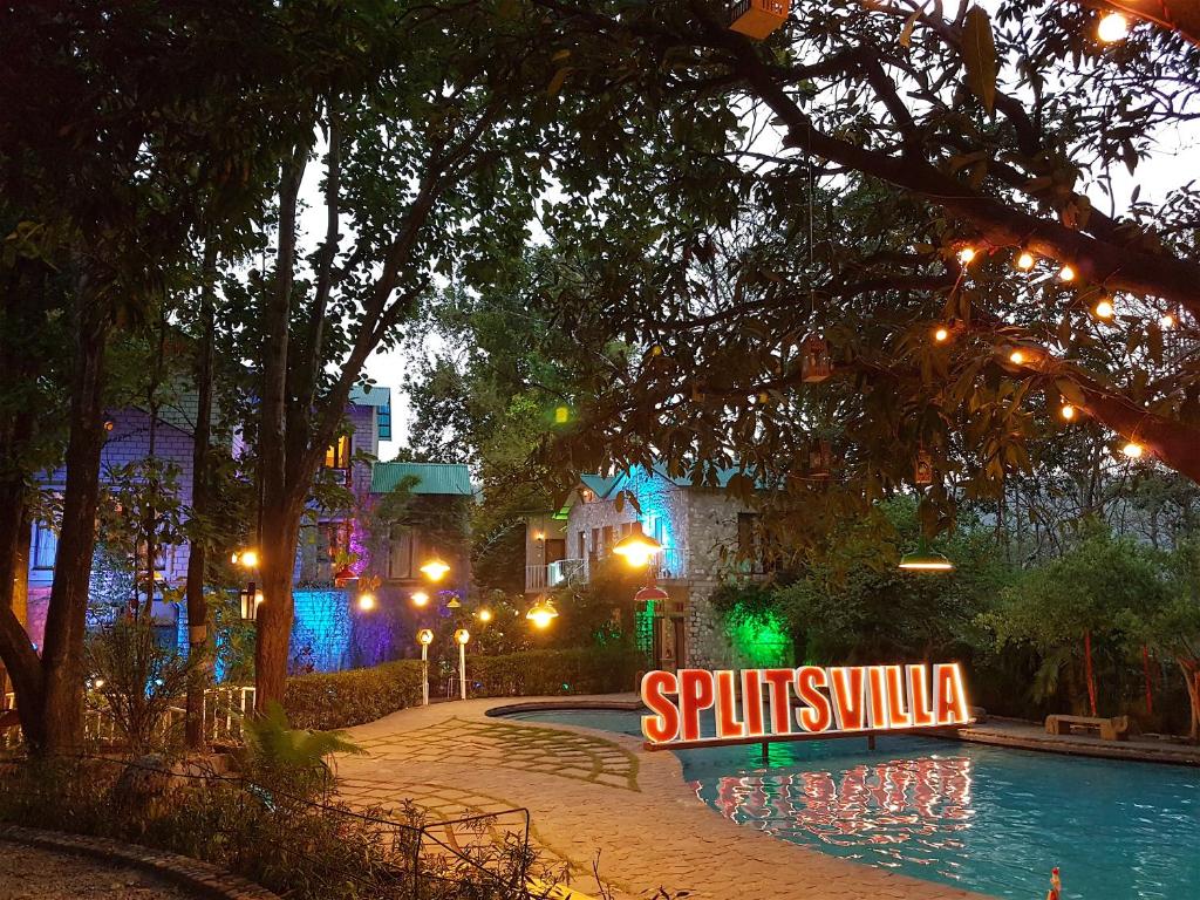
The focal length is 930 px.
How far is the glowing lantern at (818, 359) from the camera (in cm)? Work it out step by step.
Endpoints: (817, 334), (817, 383)
Physical size ≈ 29.8 cm
Apparent size = 383 - 334 = 49 px
Depth = focal length * physical size / apparent size = 930 * 29.8 / 49 = 565.6 cm
